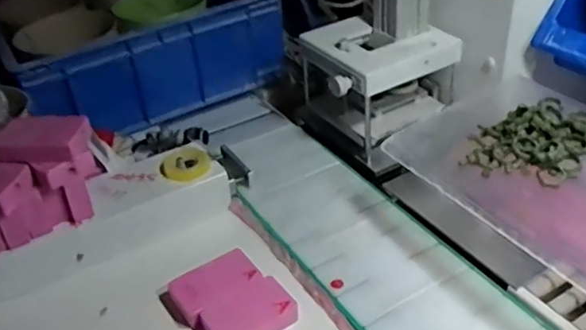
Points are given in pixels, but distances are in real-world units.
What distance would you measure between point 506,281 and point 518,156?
0.11 meters

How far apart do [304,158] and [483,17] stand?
0.769 ft

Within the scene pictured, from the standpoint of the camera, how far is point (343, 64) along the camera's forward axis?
2.124 ft

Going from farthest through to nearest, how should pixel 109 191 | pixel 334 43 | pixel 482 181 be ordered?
pixel 334 43 → pixel 109 191 → pixel 482 181

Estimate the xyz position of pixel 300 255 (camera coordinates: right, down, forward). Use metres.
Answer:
(0.007, 0.082, 0.554)

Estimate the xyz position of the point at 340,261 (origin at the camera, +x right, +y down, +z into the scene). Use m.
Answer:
(0.042, 0.084, 0.536)

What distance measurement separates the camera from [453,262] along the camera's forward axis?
52.5 centimetres

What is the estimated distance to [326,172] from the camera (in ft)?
2.08

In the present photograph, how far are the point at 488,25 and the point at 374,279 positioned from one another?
291 mm

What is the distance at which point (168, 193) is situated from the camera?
1.890ft

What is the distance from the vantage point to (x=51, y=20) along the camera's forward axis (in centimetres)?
70.2

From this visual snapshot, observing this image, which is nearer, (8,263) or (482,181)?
(482,181)

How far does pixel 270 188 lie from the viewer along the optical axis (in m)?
0.62

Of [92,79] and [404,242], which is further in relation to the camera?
[92,79]

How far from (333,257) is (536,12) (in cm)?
30.5

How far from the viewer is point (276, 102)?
81.2cm

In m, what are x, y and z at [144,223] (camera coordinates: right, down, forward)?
(-0.137, 0.053, 0.567)

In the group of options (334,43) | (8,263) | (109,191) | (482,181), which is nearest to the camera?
(482,181)

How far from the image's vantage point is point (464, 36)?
2.130ft

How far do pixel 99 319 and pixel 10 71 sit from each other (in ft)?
0.91

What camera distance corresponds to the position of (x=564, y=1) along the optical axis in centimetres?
58.2

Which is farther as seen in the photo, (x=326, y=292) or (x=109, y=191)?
(x=109, y=191)

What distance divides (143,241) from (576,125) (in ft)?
1.27
